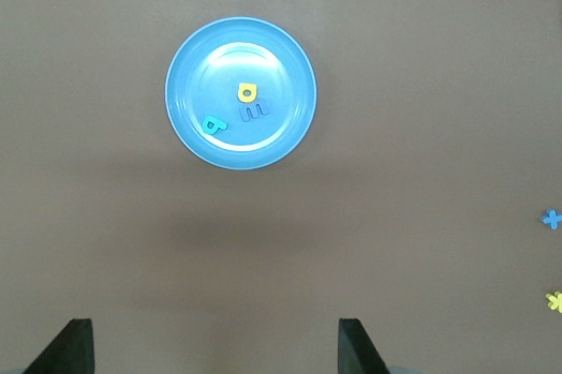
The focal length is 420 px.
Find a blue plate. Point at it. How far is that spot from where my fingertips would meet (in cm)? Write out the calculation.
Where the fingertips would meet: pixel (217, 327), depth ~ 16.4 cm
Blue plate: pixel (220, 70), depth ~ 55.4 cm
Forward = object depth - fingertip depth = 55.4 - 16.4 = 39.0 cm
Right of the fingertips ~ -2.1 cm
Down from the fingertips ~ -19.6 cm
Total distance = sqrt(forward**2 + right**2 + down**2) = sqrt(39.0**2 + (-2.1)**2 + (-19.6)**2) = 43.7 cm
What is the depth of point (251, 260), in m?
0.621
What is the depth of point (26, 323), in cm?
64.8
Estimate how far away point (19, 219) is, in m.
0.609
